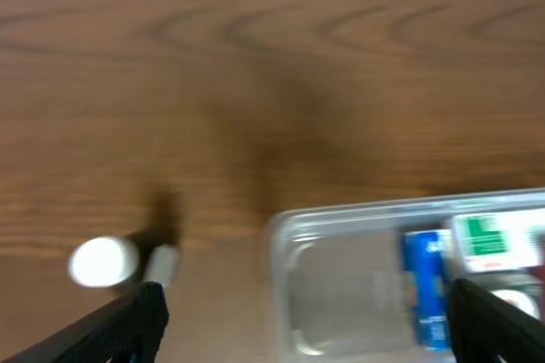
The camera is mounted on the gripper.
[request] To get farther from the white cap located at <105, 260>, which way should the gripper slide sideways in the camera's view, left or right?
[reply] Right
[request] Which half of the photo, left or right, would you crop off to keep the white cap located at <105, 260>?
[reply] Right
